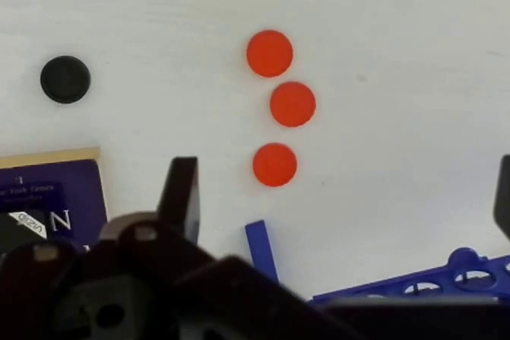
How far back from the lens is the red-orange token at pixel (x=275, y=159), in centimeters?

~39.9 cm

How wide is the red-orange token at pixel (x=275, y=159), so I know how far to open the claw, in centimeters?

~3.2 cm

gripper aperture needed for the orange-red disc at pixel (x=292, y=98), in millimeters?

~32 mm

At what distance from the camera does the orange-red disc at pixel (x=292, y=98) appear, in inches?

~15.3 in

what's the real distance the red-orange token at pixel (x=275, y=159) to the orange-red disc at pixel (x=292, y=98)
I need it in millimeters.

~46 mm

